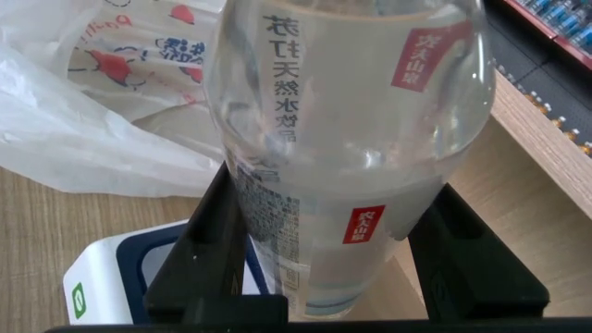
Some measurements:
Can you tell how far the point at column 476, row 301 is from the camera?
65 mm
From where this photo was taken, how far away is the point at column 30, row 315?
186 mm
Who is nearer to the camera, the point at column 170, row 119 or the point at column 136, row 158?
the point at column 136, row 158
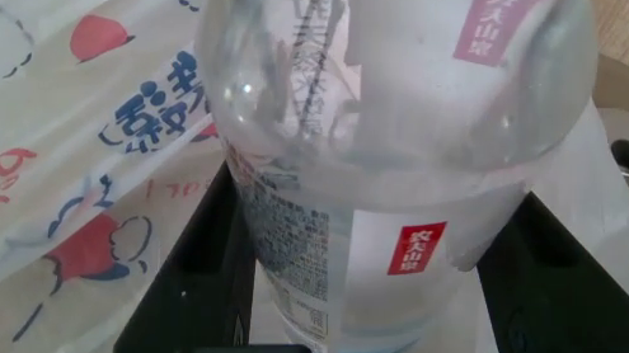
Can you tell how far the point at column 26, row 288 is from the camera?
200 mm
From where this photo was taken, how far away is the point at column 84, row 260?
208 mm
